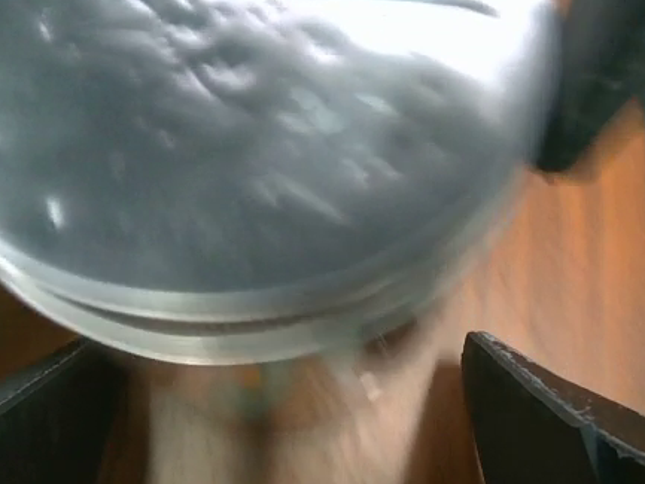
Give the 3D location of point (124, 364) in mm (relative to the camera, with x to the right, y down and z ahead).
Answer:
(-51, 32, 150)

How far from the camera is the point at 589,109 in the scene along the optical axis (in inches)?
2.39

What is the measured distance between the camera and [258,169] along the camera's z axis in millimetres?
62

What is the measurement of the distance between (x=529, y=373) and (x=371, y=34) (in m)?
0.075

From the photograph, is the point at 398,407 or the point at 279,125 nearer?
the point at 279,125

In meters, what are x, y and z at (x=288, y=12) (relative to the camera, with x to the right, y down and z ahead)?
(-0.004, -0.028, 0.070)

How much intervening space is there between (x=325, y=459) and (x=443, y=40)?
4.37 inches

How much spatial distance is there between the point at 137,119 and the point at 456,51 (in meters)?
0.037

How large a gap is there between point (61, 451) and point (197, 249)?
7.7 centimetres

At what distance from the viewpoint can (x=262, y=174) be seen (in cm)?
6.1

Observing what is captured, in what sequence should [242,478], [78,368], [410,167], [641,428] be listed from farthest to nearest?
[242,478] > [78,368] > [641,428] > [410,167]

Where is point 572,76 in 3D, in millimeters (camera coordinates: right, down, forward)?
(28, -18, 65)

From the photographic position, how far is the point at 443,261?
0.063m

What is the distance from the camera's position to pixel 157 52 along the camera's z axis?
6.8 cm

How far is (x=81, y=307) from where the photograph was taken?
0.061 metres

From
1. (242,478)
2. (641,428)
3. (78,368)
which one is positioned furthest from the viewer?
(242,478)

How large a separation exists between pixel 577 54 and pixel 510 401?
0.072m

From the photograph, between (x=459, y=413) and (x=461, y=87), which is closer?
(x=461, y=87)

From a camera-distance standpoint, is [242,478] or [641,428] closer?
[641,428]

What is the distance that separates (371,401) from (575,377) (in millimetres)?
57

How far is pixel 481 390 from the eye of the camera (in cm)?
13.2

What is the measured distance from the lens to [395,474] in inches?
5.69

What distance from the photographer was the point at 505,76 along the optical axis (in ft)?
0.215
